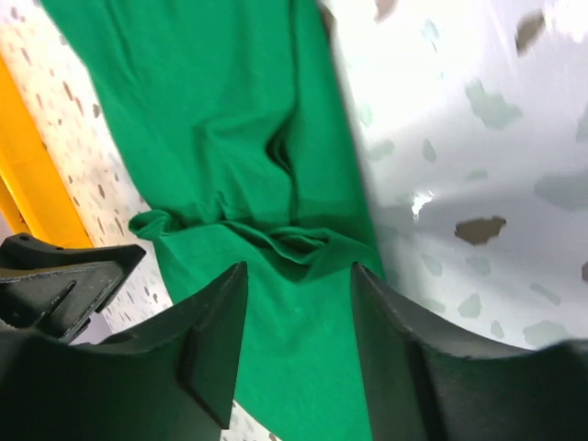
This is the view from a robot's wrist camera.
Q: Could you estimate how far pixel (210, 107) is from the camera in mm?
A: 197 millimetres.
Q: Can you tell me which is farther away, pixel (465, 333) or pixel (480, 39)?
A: Pixel (480, 39).
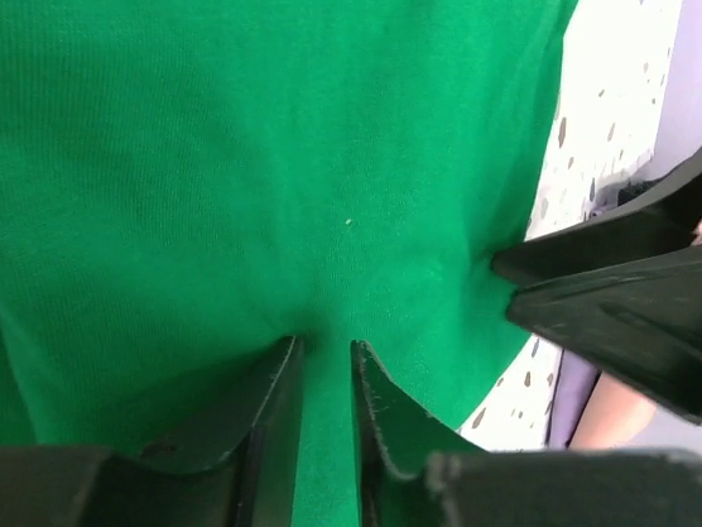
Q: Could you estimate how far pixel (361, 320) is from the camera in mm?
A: 161 millimetres.
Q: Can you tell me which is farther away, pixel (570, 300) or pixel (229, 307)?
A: Pixel (570, 300).
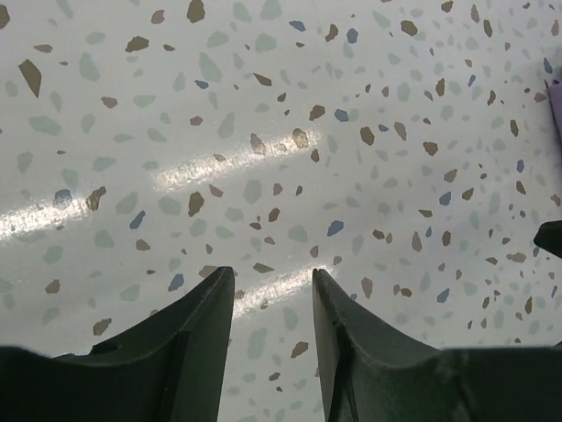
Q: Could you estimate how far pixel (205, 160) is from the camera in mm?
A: 300 millimetres.
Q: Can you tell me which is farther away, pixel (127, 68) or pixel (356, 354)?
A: Pixel (127, 68).
